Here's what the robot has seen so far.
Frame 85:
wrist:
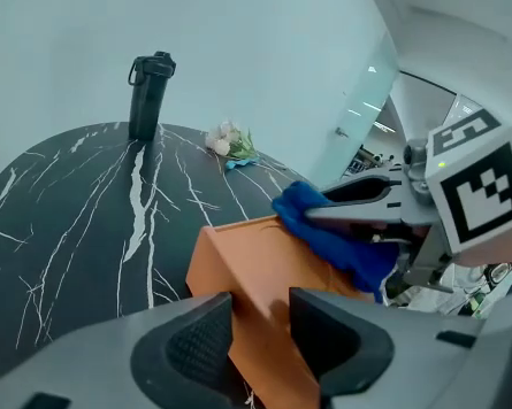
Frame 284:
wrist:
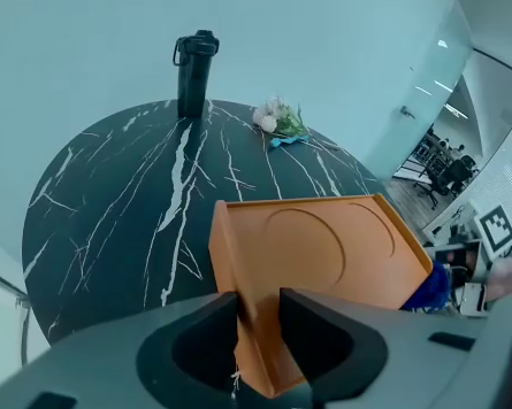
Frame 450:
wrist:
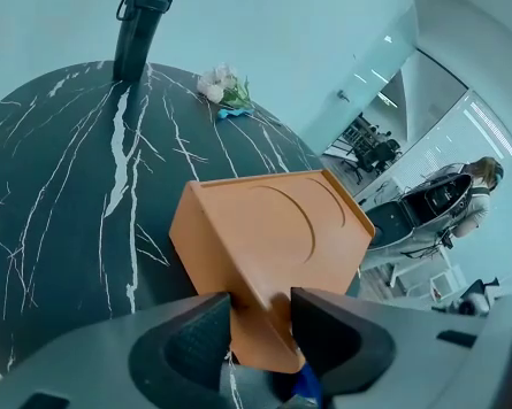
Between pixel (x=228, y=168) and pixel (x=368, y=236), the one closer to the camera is pixel (x=368, y=236).
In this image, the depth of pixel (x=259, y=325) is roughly ten centimetres.
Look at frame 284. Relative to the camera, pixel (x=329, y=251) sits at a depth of fourteen centimetres.
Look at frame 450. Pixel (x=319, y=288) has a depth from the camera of twelve centimetres.
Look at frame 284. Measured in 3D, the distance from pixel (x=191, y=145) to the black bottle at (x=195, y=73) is nineteen centimetres.
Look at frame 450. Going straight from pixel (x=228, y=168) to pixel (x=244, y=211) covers seventeen centimetres.
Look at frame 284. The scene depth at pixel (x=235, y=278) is eleven centimetres.
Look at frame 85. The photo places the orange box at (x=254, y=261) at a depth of thirteen centimetres.
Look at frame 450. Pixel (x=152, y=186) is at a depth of eighteen centimetres.
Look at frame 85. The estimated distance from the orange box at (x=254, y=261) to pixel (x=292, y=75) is one hundred fifty-two centimetres.
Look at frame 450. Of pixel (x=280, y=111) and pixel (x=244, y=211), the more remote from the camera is pixel (x=280, y=111).
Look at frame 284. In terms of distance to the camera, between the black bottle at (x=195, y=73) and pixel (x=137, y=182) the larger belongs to the black bottle at (x=195, y=73).
